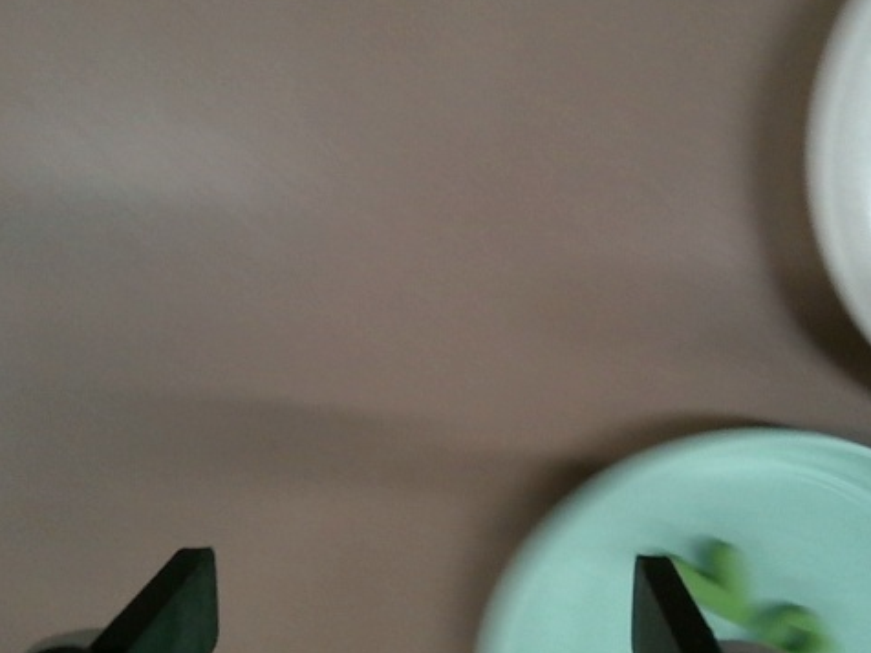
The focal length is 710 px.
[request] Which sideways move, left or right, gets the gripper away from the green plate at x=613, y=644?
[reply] left
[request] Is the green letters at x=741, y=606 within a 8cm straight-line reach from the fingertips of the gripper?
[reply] No
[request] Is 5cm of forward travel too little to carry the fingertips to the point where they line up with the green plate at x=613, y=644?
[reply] Yes
